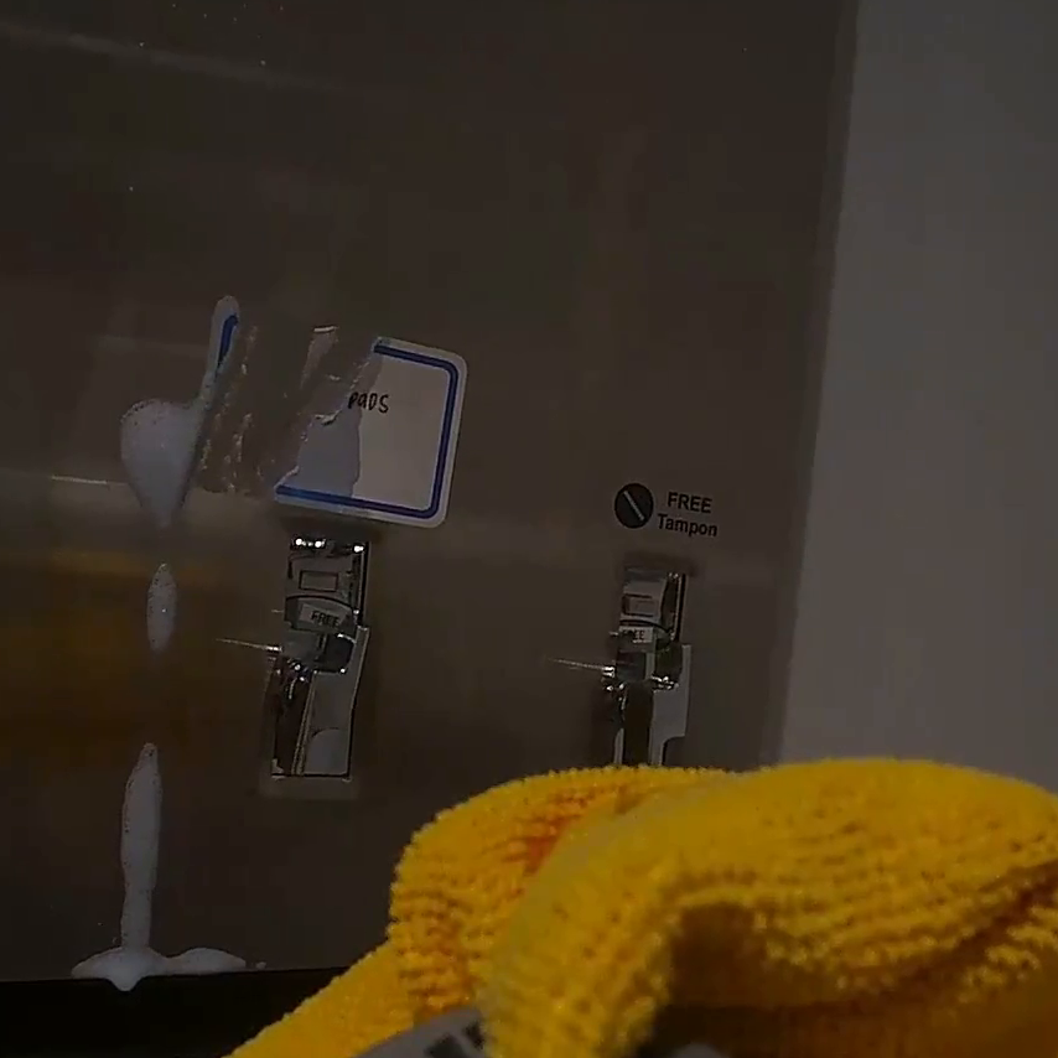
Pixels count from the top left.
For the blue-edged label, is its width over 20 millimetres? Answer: yes
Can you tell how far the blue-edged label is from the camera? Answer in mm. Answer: 400 millimetres
